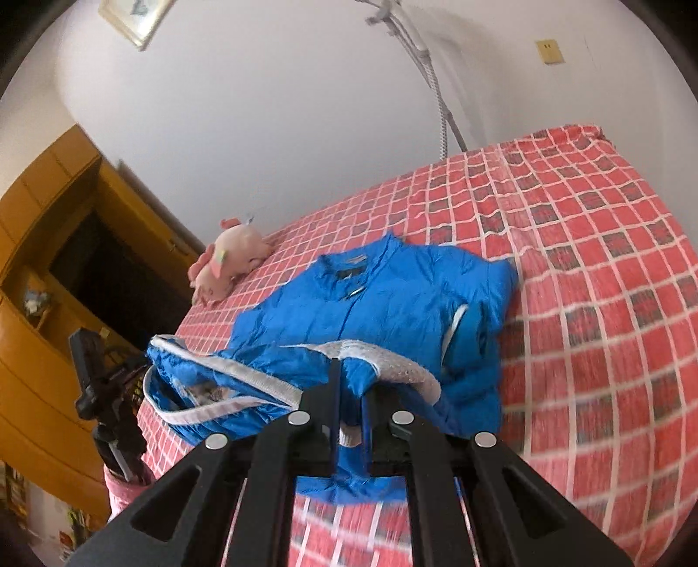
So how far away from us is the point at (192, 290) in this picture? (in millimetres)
2198
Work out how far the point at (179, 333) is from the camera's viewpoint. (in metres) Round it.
0.90
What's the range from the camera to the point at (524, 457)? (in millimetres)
170
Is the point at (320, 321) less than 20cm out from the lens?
No.
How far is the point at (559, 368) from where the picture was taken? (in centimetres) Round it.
20
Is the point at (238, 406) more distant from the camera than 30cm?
No.
